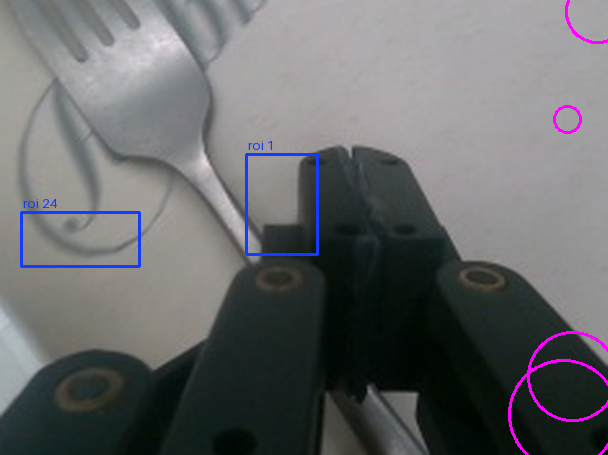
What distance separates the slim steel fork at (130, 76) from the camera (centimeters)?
11.0
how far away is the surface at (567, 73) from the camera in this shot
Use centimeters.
11.6
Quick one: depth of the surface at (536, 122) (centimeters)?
11.4
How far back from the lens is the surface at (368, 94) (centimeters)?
11.3
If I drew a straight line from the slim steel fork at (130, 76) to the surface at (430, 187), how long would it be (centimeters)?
6.3
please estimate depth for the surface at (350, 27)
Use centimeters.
11.4
